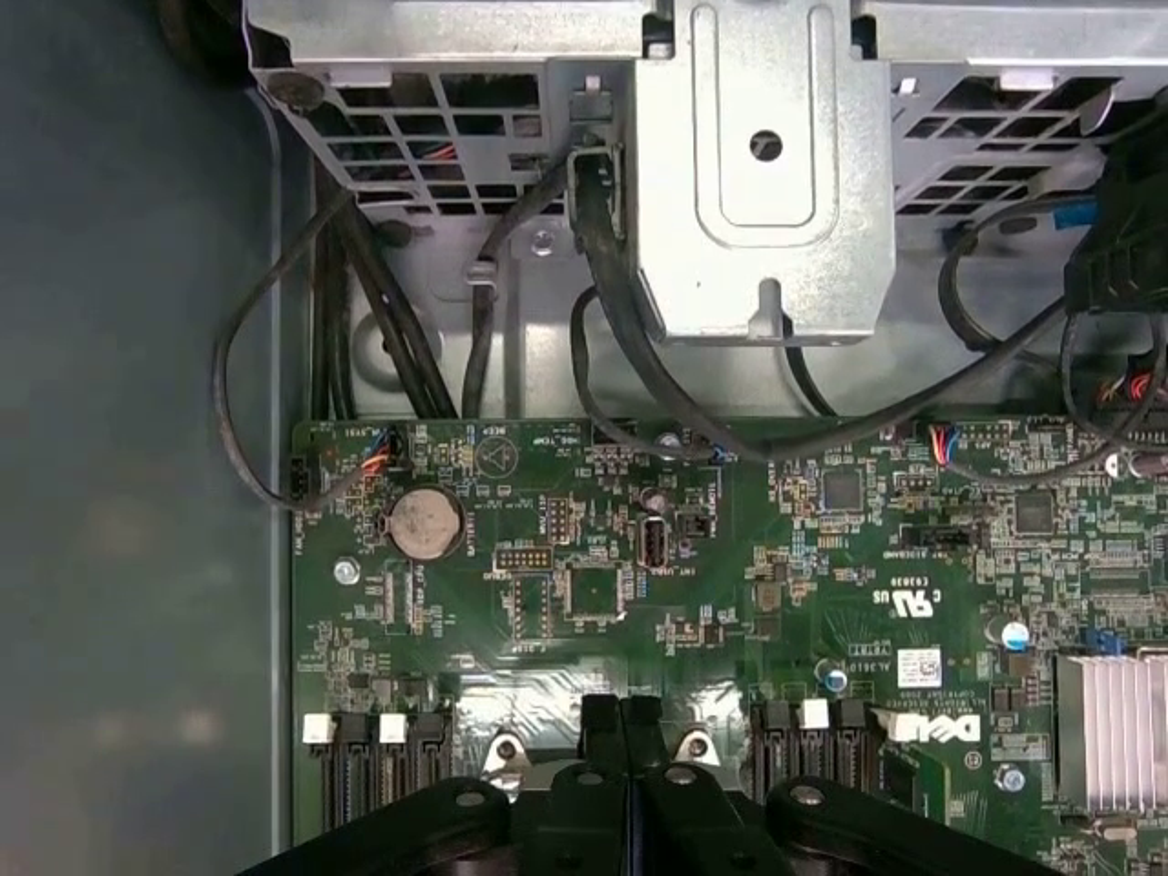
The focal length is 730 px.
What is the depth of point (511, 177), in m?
0.19
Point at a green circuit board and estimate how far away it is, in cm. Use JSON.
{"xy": [712, 584], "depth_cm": 21.3}
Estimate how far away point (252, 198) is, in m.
0.19
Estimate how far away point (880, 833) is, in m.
0.10
